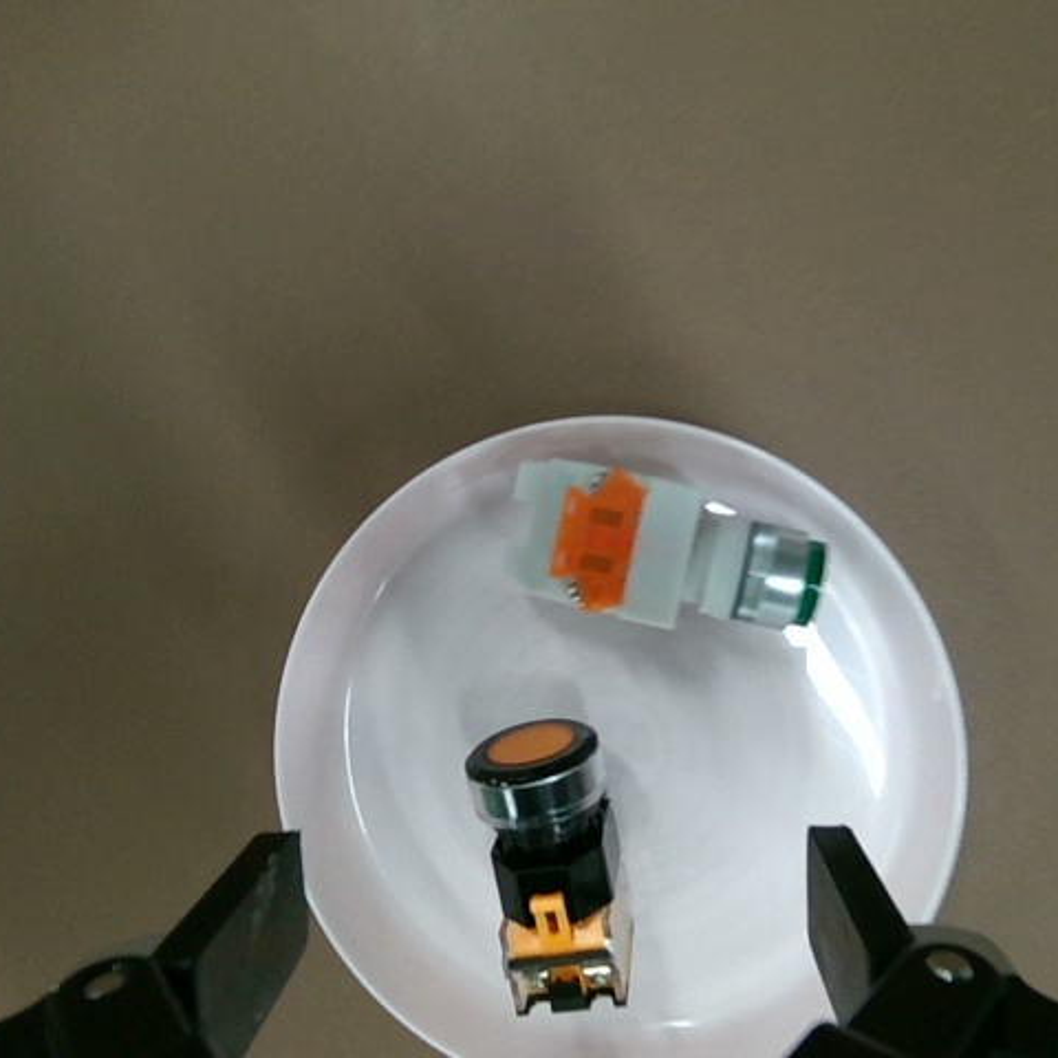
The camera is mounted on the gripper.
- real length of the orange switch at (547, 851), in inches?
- 2.8 inches
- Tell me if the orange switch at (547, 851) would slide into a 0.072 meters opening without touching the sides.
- Yes
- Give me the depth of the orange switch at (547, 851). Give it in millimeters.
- 212 millimeters
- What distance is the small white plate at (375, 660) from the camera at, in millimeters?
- 246 millimeters
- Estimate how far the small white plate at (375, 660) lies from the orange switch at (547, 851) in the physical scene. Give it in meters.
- 0.075 meters
